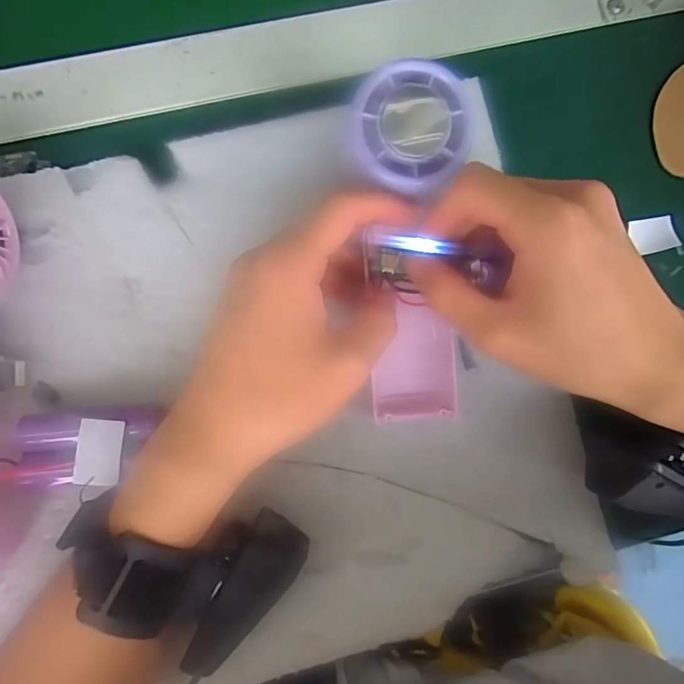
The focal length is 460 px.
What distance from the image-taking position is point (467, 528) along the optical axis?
250mm

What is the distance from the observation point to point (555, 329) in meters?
0.18

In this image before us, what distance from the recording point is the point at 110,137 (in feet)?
0.83

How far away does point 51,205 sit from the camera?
24.0cm

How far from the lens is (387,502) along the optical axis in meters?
0.24

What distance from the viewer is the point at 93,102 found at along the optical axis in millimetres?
256

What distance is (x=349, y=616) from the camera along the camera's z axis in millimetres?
238

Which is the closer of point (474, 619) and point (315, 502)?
point (315, 502)

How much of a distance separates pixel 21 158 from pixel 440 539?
0.31m

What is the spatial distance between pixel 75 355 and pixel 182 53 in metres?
0.18

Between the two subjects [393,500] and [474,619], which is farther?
[474,619]

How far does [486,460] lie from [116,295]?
0.714 feet

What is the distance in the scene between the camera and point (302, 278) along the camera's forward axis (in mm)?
181

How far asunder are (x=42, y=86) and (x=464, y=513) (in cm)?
32.8

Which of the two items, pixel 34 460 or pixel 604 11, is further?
pixel 604 11

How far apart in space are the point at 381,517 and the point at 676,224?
240 mm

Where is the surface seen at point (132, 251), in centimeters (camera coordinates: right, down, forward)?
(-11.0, -4.8, 24.3)

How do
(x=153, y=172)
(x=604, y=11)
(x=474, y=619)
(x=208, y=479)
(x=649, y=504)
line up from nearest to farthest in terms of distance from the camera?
(x=208, y=479)
(x=649, y=504)
(x=153, y=172)
(x=604, y=11)
(x=474, y=619)

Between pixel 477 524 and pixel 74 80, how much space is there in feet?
1.08

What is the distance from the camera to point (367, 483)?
243 mm

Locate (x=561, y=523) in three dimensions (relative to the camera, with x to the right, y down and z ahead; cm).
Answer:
(12.1, 9.9, 25.3)

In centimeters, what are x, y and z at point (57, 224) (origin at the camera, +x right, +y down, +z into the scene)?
(-14.7, -6.1, 23.9)

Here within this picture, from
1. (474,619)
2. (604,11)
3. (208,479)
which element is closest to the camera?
(208,479)
